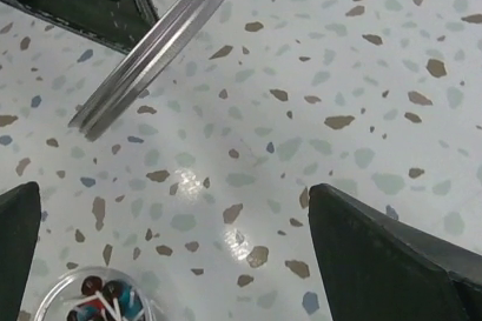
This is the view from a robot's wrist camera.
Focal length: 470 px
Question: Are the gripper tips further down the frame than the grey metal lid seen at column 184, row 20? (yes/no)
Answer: Yes.

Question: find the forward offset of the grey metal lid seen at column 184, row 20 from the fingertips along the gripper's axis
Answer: About 4.4 cm along the axis.

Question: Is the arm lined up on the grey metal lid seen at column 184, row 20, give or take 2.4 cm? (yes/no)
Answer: No.

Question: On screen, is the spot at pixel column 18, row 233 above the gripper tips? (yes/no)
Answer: No.

